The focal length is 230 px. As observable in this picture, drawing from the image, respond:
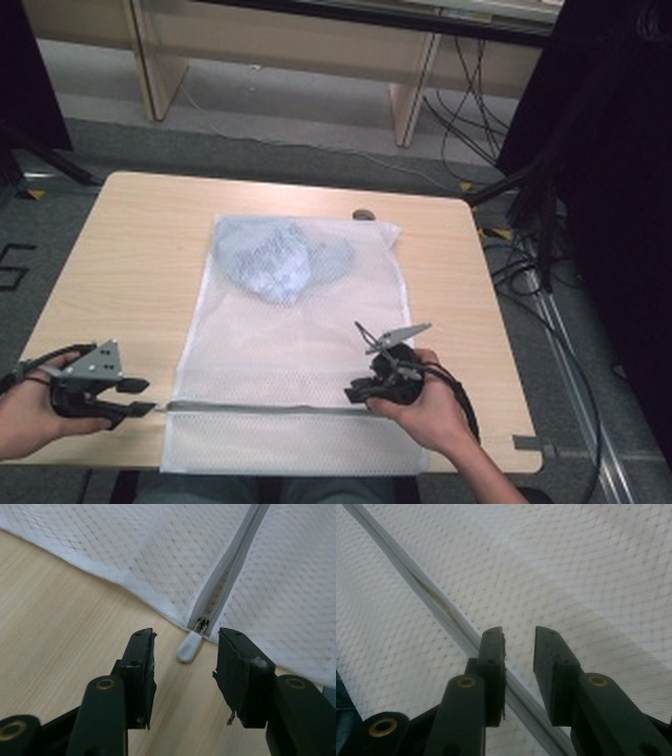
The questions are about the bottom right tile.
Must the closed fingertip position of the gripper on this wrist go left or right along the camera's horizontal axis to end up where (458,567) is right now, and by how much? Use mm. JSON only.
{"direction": "left", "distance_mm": 45}

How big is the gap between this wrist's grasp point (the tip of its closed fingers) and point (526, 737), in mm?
62

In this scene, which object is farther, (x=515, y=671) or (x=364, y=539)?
(x=364, y=539)

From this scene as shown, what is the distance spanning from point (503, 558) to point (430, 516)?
82 mm

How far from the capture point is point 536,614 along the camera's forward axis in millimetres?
173

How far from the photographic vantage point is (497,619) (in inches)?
6.92

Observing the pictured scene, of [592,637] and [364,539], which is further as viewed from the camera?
[364,539]

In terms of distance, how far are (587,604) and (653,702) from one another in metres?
0.076

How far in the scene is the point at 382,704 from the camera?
16.7 centimetres

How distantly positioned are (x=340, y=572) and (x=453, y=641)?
0.133 metres

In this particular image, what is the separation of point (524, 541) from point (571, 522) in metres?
0.041

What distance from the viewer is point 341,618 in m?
0.195

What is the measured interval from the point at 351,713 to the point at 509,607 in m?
0.207

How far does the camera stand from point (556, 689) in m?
0.076

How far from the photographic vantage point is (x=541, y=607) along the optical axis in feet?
0.570

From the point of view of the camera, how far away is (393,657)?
0.173 meters

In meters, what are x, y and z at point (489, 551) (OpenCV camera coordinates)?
(-0.012, -0.065, 0.190)

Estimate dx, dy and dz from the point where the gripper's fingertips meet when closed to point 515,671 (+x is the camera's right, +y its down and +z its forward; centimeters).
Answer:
(0.2, 2.3, 4.9)

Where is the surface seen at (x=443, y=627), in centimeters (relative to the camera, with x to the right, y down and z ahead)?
(-4.6, -0.2, 17.5)

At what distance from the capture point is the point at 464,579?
189mm

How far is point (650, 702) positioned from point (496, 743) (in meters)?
0.100

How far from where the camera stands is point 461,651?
16.6 cm

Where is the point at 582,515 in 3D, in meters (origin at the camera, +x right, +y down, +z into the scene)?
(0.064, -0.094, 0.188)

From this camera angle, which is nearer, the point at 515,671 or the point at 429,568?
the point at 515,671

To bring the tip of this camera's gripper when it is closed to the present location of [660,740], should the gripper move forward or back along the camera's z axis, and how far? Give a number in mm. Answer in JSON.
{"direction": "back", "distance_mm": 64}
